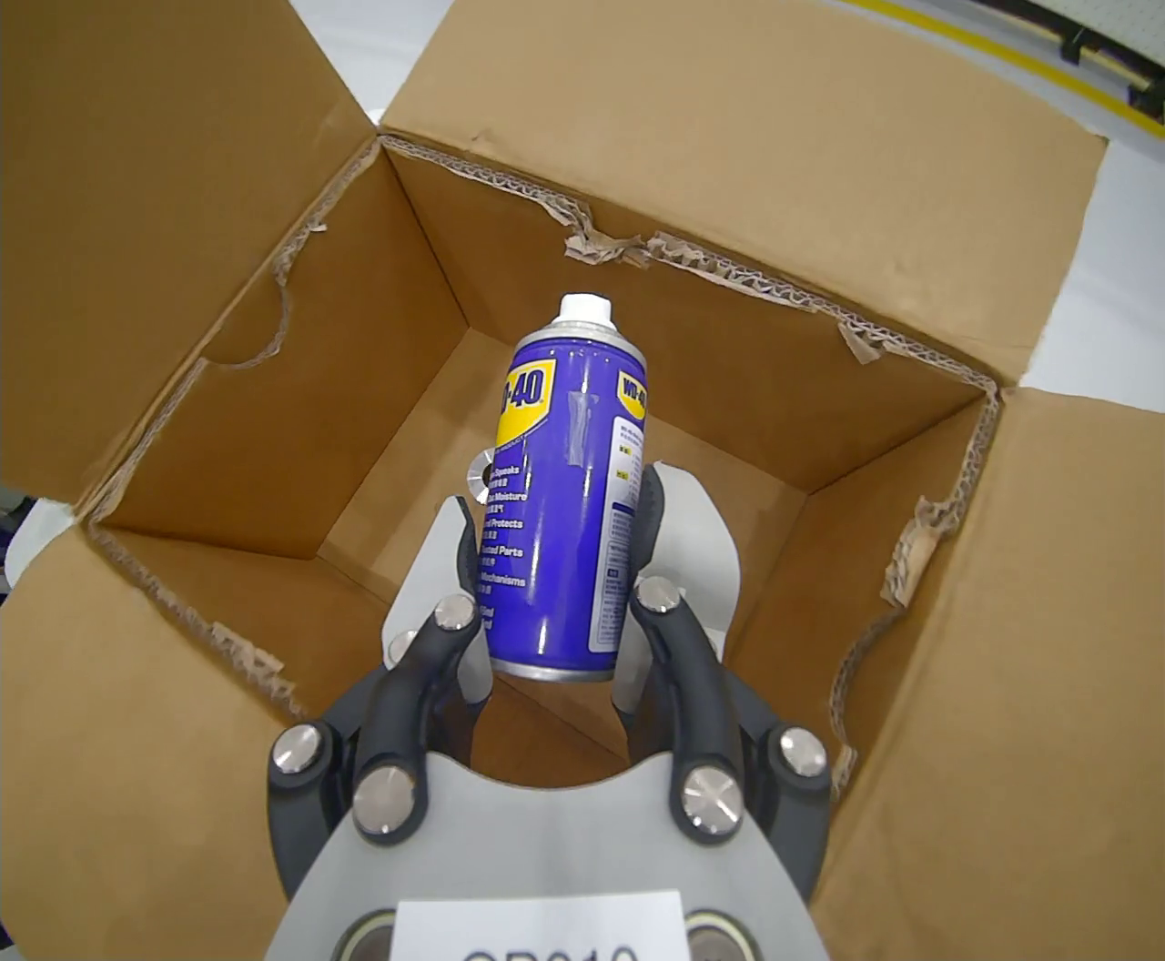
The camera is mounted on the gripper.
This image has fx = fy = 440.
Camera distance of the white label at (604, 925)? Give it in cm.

4.7

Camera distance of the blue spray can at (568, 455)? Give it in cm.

10.9

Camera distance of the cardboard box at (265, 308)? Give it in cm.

20.0

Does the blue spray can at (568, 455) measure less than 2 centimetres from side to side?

No.

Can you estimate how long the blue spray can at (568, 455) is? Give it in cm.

10.3

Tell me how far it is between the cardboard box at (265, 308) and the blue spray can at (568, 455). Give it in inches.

7.3

